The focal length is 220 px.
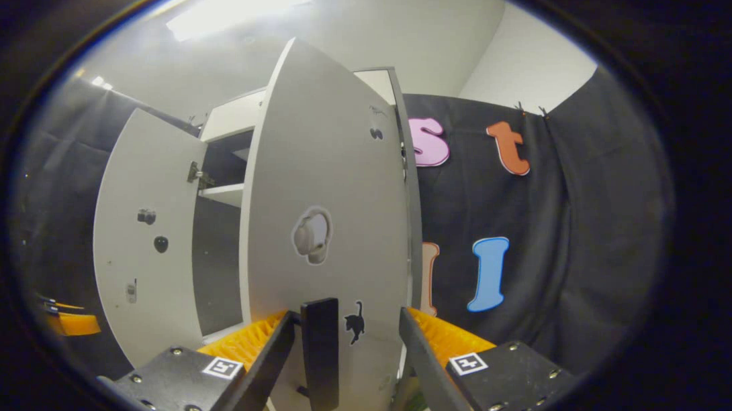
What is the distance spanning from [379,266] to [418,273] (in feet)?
0.297

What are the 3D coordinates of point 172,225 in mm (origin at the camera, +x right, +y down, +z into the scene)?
(-405, 38, 319)

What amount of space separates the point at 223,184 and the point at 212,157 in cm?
9.6

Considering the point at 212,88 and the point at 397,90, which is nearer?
the point at 397,90

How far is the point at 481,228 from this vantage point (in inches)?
27.24

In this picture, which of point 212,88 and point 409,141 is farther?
point 212,88

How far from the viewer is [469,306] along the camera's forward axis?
65.6cm

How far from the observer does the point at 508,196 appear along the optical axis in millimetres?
697

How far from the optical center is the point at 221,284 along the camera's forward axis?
460mm

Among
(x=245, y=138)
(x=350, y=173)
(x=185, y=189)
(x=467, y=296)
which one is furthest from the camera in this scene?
(x=467, y=296)

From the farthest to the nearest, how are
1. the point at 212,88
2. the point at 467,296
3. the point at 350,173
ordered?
1. the point at 212,88
2. the point at 467,296
3. the point at 350,173

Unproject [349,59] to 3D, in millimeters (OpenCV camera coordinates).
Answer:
(-96, -1475, 1496)

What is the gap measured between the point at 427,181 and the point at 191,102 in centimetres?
197.5

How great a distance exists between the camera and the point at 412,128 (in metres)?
0.786

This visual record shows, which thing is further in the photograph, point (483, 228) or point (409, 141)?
point (483, 228)

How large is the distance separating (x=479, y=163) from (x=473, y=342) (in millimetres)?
796

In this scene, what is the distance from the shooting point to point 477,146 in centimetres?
74.6

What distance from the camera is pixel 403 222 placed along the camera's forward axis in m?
0.319

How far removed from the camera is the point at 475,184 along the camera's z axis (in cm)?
71.9

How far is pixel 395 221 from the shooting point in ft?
0.985

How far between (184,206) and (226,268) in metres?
0.250

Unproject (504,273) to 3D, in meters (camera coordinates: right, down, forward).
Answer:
(0.528, 0.270, 0.656)

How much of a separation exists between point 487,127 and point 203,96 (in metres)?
2.169
